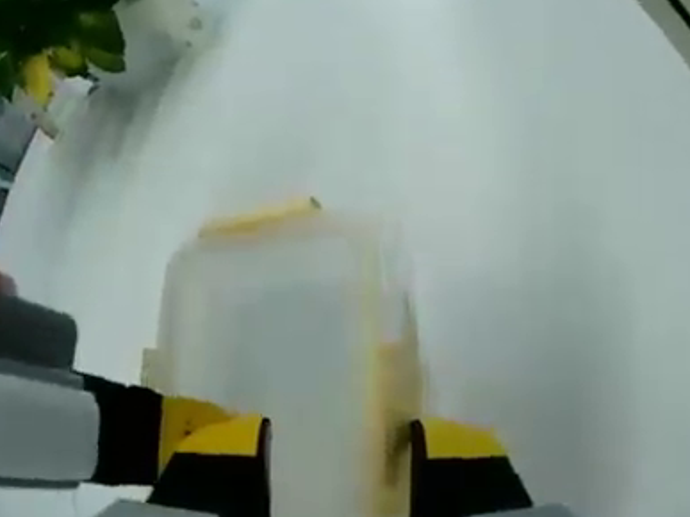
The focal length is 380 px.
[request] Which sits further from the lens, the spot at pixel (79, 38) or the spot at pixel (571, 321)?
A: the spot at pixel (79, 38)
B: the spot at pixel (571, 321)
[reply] A: the spot at pixel (79, 38)
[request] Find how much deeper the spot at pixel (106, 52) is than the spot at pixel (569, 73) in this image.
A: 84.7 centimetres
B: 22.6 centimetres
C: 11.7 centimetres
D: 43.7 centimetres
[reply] C: 11.7 centimetres
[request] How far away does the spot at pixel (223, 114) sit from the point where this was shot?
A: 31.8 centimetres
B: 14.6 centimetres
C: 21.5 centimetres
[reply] A: 31.8 centimetres
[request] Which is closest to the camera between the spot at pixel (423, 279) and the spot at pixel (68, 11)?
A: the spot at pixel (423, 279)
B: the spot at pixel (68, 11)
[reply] A: the spot at pixel (423, 279)
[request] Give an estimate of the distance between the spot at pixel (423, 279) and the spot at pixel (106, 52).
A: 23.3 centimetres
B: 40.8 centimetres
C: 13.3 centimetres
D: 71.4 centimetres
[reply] B: 40.8 centimetres
